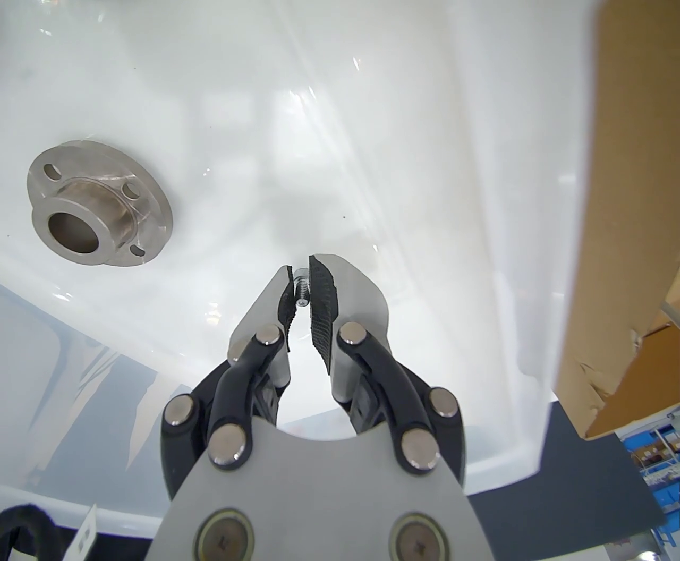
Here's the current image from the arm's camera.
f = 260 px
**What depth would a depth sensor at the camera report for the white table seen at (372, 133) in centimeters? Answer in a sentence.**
The camera is 9.8 centimeters from the white table seen at (372, 133).

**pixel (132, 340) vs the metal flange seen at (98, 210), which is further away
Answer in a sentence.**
The more distant is pixel (132, 340).

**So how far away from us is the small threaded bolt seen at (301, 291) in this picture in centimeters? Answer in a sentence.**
It's 12.3 centimeters away.

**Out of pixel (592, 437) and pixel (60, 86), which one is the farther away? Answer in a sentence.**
Pixel (592, 437) is farther.

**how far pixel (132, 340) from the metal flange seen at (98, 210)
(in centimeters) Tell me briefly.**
About 12.7 centimeters apart.

